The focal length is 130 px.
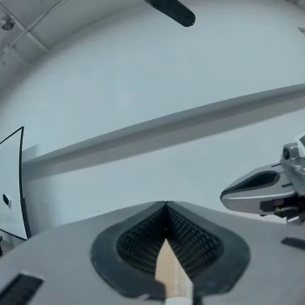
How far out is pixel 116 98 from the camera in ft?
2.703

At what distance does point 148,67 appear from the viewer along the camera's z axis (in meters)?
0.802

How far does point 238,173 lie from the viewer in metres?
0.712

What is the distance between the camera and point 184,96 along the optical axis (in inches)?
28.05

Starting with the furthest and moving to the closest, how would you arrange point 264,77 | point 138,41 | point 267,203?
point 138,41
point 264,77
point 267,203

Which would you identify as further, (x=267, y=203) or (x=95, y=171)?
(x=95, y=171)

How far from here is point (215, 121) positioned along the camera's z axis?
30.62 inches

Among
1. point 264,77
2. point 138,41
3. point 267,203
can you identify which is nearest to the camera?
point 267,203

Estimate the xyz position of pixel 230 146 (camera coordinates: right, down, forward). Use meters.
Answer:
(0.488, -0.029, 0.739)

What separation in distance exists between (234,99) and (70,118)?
1.166 meters

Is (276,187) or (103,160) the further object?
(103,160)

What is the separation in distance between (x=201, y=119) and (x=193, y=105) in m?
0.151

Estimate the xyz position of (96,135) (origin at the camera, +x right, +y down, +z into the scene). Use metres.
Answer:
(-0.368, -0.107, 0.819)

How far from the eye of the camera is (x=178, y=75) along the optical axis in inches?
29.15

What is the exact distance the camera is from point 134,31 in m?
0.899

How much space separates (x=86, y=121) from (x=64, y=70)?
2.444ft

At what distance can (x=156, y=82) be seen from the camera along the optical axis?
769 mm

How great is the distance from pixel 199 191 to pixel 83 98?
1.055m

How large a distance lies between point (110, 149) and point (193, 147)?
22.85 inches

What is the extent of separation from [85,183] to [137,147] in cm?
51.2

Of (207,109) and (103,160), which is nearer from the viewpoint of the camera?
(207,109)

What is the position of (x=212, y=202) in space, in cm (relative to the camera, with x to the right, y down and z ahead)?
(35.9, 31.6, 74.1)

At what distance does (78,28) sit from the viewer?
3.683ft
